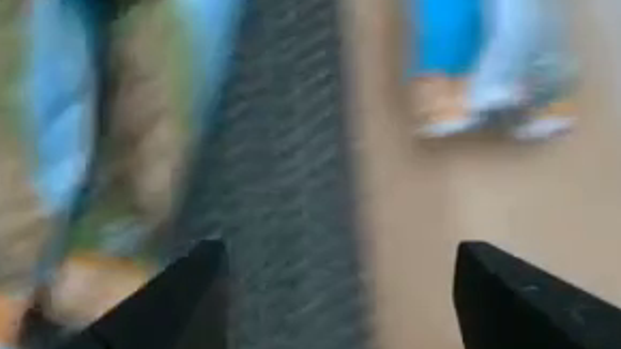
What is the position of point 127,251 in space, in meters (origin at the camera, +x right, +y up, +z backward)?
(-0.037, -0.016, -0.140)

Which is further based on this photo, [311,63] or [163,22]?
[311,63]

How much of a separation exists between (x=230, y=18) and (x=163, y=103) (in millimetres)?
29

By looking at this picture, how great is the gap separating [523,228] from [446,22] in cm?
5.2

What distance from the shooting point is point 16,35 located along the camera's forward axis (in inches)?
5.74

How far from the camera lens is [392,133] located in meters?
0.17

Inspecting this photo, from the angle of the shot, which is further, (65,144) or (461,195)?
(461,195)

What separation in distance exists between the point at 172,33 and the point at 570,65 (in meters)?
0.10

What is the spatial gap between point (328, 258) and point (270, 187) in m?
0.02

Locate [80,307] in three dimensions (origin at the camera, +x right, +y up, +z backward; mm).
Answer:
(-46, -26, -137)

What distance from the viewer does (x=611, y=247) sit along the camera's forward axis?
171 millimetres

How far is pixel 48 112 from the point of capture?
14.4cm

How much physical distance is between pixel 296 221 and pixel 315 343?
2.8cm

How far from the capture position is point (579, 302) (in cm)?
8.2

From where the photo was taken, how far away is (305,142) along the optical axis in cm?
16.9

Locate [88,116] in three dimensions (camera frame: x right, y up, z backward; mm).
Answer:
(-48, 13, -148)

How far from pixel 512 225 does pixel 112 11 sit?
10.7cm

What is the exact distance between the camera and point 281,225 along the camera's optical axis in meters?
0.16

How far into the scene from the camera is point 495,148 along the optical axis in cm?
17.3

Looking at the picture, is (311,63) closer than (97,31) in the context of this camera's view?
No

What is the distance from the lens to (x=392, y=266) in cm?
16.4
